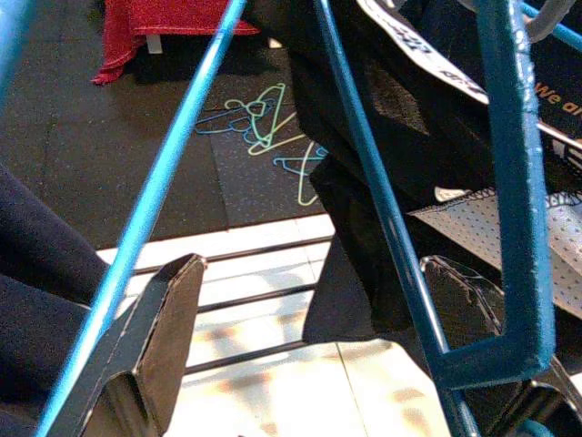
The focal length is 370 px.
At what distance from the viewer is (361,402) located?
80.7cm

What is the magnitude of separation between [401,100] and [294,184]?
3.111 feet

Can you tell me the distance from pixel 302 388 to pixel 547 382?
82.0cm

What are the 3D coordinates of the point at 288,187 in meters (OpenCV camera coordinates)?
(-0.016, -0.093, 1.125)

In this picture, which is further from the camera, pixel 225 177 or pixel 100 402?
pixel 225 177

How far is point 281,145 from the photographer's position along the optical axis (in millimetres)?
1217

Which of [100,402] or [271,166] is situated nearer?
[100,402]

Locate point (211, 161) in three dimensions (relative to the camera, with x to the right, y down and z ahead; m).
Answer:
(-0.255, -0.174, 1.147)

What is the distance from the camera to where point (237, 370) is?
31.97 inches

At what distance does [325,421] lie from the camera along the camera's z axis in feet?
2.555

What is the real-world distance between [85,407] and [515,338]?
0.244 ft

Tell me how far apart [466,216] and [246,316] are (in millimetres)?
749

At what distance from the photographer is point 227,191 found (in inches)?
42.72

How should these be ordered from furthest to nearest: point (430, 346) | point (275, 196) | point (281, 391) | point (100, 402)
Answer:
point (275, 196), point (281, 391), point (430, 346), point (100, 402)

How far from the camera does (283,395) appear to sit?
79.6cm

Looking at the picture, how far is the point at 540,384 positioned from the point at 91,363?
82mm

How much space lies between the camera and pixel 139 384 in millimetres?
68

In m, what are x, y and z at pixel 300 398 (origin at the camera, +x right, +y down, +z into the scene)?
(0.014, 0.388, 0.797)

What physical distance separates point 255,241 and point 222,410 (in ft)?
1.349

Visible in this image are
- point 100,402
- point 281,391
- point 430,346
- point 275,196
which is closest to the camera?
point 100,402

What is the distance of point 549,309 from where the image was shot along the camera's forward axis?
66 mm

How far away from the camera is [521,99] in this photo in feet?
0.236

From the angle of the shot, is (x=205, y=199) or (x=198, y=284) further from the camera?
(x=205, y=199)
